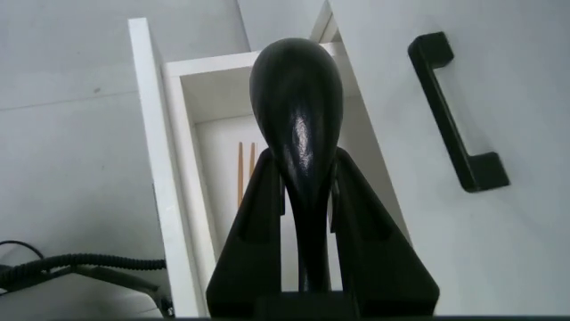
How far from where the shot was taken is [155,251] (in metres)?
0.691

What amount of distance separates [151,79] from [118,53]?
698 millimetres

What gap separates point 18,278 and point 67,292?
0.270 feet

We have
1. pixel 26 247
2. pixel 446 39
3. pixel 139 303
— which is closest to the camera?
pixel 446 39

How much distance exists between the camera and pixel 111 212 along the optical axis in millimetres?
710

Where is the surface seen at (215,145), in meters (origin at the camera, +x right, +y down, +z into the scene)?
(-0.092, -0.022, 0.401)

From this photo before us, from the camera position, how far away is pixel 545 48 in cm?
13.6

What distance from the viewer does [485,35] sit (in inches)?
6.38

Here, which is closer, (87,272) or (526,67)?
(526,67)

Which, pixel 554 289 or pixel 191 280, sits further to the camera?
pixel 191 280

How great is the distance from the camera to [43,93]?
2.468 feet

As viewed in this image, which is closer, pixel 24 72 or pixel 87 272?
pixel 87 272

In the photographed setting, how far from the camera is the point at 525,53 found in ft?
0.473

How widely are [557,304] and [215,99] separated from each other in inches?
13.81

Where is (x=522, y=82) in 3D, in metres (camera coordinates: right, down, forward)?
(0.127, -0.042, 0.149)

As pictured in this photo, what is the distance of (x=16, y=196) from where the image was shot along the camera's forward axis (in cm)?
68.7

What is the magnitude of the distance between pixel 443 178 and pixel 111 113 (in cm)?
78.8

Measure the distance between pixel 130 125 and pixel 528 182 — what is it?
79.9 centimetres

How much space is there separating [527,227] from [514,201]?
1.5cm

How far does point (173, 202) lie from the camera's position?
214mm

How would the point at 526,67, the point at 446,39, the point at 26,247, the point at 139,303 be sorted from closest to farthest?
the point at 526,67
the point at 446,39
the point at 139,303
the point at 26,247

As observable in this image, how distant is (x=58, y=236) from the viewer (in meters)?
0.680

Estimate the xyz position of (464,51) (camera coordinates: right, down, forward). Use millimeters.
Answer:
(115, -69, 178)
